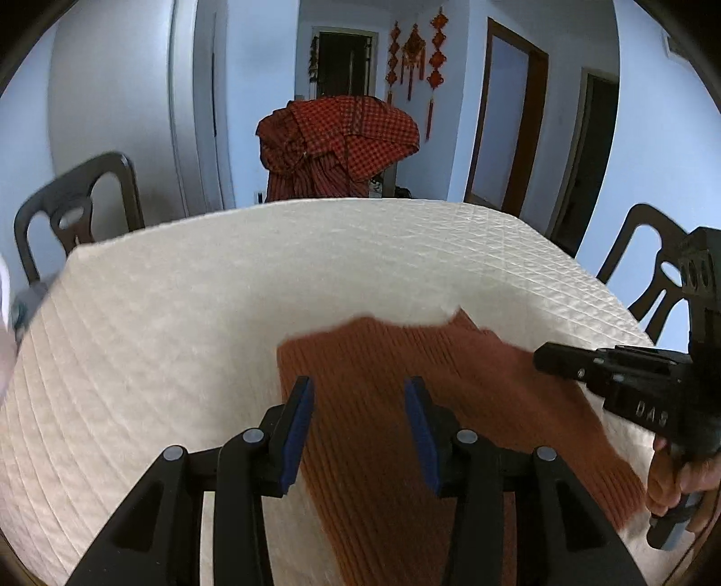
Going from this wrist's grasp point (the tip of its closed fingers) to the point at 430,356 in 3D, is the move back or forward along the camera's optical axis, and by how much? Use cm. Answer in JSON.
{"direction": "forward", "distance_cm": 3.0}

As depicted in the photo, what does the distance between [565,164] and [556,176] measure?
17.6 cm

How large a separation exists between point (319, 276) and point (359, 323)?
11.5 centimetres

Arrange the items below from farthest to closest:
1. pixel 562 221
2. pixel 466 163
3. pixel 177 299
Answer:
1. pixel 562 221
2. pixel 466 163
3. pixel 177 299

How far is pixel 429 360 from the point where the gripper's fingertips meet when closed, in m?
0.051

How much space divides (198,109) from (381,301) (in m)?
0.920

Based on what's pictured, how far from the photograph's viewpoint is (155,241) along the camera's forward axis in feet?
1.094

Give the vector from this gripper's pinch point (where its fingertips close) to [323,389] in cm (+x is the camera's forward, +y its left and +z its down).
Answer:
(1.1, 1.7, 0.7)

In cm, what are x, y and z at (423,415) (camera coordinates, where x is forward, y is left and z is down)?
(8.8, -2.3, 3.6)

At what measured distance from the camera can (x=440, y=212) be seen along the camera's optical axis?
446 mm

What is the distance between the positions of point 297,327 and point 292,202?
0.984 ft

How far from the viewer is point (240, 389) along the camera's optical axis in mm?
176

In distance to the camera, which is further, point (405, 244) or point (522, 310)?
point (405, 244)

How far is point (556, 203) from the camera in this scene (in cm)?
203.2

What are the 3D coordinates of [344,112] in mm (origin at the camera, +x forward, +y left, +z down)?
(642, 31, -557)

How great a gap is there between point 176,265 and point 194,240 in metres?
0.062

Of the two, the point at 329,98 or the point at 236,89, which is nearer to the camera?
the point at 329,98

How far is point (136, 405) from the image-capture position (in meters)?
0.151

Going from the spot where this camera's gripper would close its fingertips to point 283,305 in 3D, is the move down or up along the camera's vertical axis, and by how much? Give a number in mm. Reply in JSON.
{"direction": "up", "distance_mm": 38}

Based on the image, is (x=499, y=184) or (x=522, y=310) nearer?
(x=522, y=310)

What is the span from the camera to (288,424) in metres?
0.082

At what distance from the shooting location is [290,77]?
119.3 centimetres

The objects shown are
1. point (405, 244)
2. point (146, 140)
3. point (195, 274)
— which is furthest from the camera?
point (146, 140)

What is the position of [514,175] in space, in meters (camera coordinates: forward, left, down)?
(2.303, -1.662, -1.401)

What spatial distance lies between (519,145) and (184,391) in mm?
3141

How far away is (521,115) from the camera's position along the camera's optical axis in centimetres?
188.5

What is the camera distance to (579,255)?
1085 mm
